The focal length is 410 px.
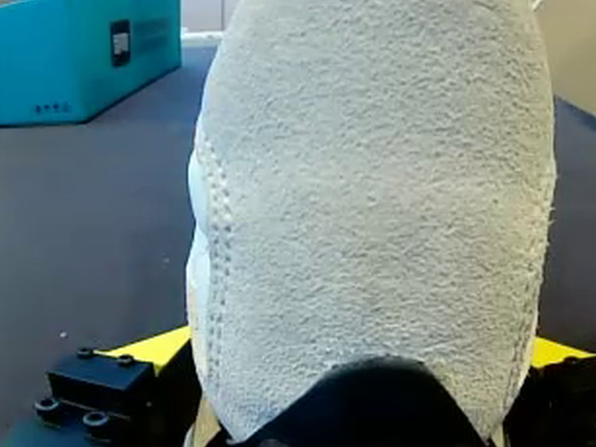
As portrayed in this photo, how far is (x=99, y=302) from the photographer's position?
0.529 ft

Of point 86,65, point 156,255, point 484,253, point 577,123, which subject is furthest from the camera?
point 577,123

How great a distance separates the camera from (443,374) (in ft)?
0.20

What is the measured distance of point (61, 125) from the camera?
387 mm

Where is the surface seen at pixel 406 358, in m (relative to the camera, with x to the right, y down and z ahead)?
(0.016, 0.021, 0.060)

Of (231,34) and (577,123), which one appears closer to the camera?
(231,34)

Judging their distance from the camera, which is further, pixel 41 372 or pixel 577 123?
pixel 577 123

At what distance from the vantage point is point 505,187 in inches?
2.26

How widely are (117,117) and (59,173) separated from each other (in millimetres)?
145

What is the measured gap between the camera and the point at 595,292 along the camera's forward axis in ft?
0.51

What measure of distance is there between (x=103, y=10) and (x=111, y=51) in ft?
0.17

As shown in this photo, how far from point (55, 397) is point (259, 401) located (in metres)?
0.04

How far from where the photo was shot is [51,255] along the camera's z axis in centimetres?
18.8

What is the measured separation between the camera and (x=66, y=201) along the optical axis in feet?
0.79

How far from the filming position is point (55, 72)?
0.36 meters

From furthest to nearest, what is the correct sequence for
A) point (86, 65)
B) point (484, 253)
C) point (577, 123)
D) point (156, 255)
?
point (577, 123) > point (86, 65) > point (156, 255) > point (484, 253)

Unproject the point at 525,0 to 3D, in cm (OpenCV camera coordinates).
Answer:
(3.7, -3.7, 5.3)

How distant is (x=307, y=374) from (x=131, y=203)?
0.21m

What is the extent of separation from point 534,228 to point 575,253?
0.547ft

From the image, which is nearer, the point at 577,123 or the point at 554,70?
the point at 577,123

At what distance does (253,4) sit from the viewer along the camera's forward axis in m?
0.06

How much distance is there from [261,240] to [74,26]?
15.96 inches

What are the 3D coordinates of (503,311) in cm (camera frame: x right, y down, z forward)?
(3.3, 1.5, 6.0)
